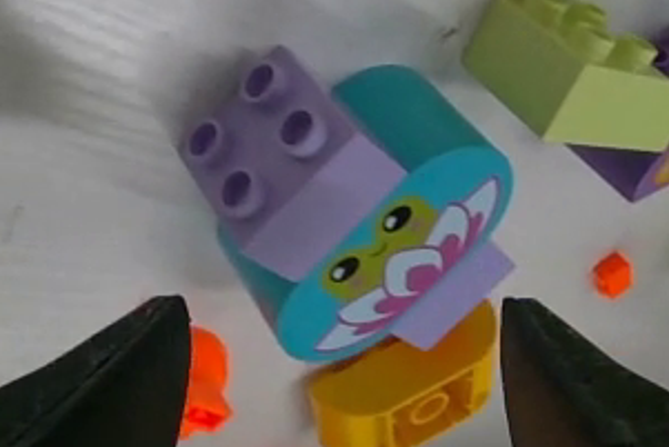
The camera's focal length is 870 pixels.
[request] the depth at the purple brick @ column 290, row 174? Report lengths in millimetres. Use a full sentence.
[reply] Relative to the camera, the purple brick @ column 290, row 174 sits at a depth of 160 millimetres.
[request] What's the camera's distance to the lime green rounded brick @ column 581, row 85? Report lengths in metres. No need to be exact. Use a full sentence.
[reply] Measured from the camera, the lime green rounded brick @ column 581, row 85 is 0.18 metres away.
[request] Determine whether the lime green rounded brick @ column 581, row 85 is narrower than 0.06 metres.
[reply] Yes.
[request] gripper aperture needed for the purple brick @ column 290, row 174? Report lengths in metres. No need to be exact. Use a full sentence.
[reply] The width across the purple brick @ column 290, row 174 works out to 0.04 metres.
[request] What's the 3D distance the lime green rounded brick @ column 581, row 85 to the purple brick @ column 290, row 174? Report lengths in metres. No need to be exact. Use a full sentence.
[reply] Going straight from the lime green rounded brick @ column 581, row 85 to the purple brick @ column 290, row 174 covers 0.07 metres.
